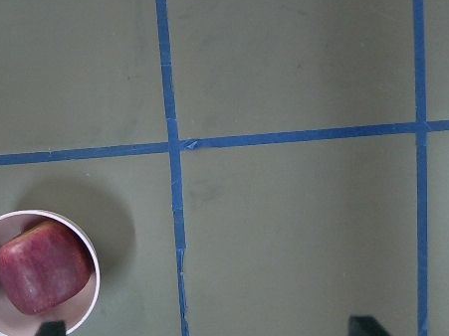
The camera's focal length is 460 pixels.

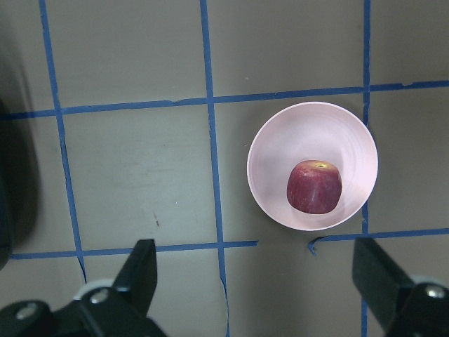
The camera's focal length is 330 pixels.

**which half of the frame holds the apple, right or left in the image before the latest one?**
Left

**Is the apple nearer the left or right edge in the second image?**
Right

